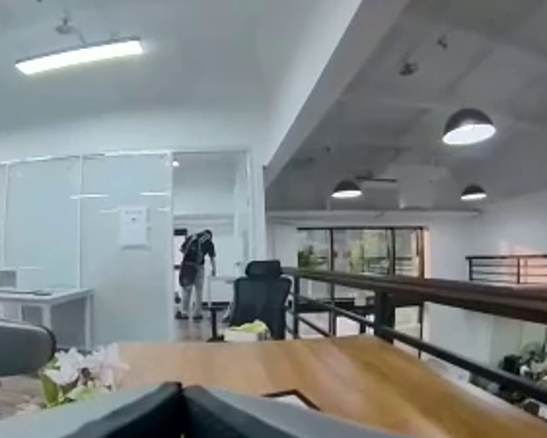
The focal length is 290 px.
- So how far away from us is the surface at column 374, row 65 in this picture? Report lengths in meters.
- 3.46 m
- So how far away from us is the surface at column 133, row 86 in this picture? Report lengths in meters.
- 3.26 m
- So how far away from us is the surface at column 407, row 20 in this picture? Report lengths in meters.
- 2.73 m
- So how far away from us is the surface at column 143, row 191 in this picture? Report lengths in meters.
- 3.15 m
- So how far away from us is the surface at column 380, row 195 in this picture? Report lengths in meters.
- 5.98 m
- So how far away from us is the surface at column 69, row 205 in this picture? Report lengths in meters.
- 2.89 m
